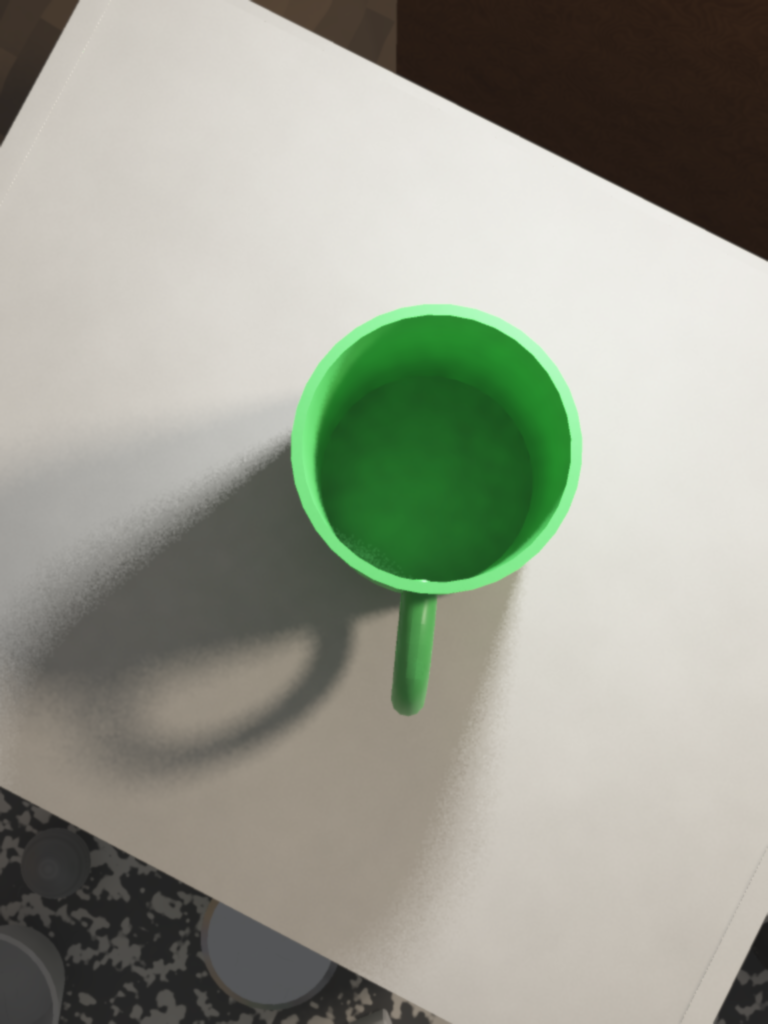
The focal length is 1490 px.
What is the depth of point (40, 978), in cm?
87.3
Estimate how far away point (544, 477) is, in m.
0.470
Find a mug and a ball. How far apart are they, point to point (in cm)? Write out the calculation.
Mug: at (435, 461), depth ≈ 51.0 cm
Ball: at (55, 863), depth ≈ 84.2 cm
Offset in the image plane ≈ 29.7 cm
Depth offset = 84.2 - 51.0 = 33.2 cm
Total distance = sqrt(offset in the image plane^2 + depth offset^2) = sqrt(29.7^2 + 33.2^2) = 44.5 cm
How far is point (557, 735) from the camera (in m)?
0.508
